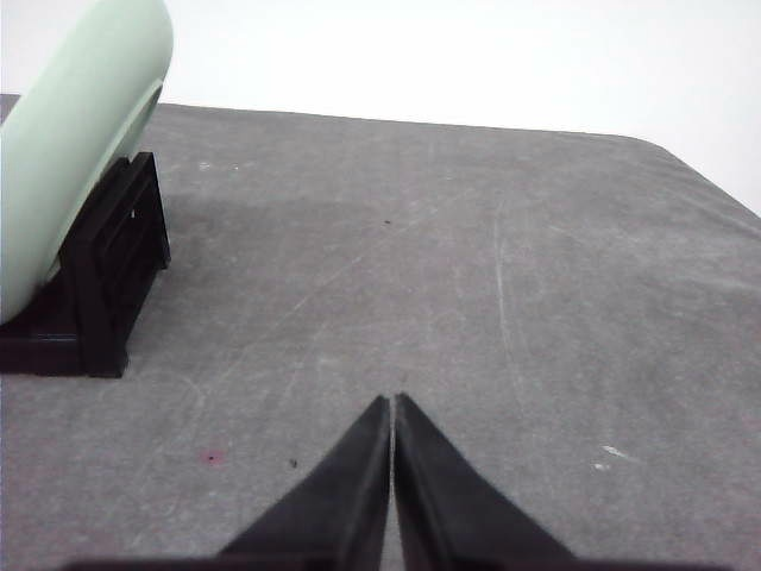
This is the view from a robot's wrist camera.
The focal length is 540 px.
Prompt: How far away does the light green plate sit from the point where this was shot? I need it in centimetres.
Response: 20.4 cm

